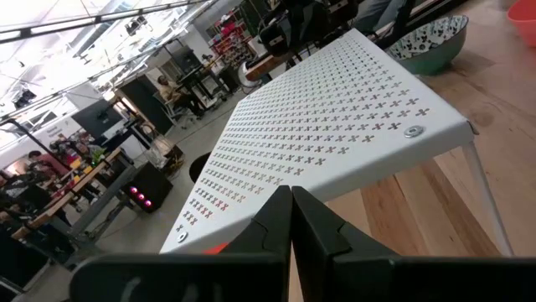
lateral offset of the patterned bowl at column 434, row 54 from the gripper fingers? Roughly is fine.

228 mm to the right.

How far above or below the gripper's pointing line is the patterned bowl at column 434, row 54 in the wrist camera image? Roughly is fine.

57 mm up.

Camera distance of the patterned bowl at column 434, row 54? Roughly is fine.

392 mm.

